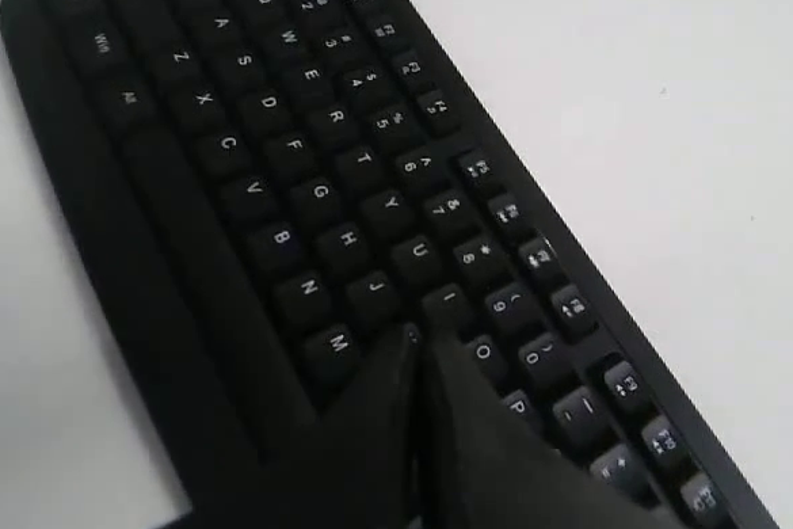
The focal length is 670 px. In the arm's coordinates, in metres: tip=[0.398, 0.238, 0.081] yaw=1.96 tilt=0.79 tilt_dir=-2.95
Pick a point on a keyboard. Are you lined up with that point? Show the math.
Keyboard: pixel (283, 178)
Spot straight below the gripper: (343, 459)
Offset right in the image ≈ -0.027 m
Offset up in the image ≈ 0.085 m
Image right, in the arm's axes = (cos(yaw), sin(yaw)) = (cos(1.96), sin(1.96)) = (-0.379, 0.925)
Image up, in the arm's axes = (-sin(yaw), cos(yaw)) = (-0.925, -0.379)
Move = offset right * image right + offset up * image up = -0.027 * (-0.379, 0.925) + 0.085 * (-0.925, -0.379) = (-0.068, -0.057) m
Goal = tip + move = (0.398, 0.238) + (-0.068, -0.057) = (0.330, 0.181) m
Distance to move = sqrt((-0.068)^2 + (-0.057)^2) = 0.089 m
Lined up (within 0.02 m)? 0.089 >= 0.02, so no
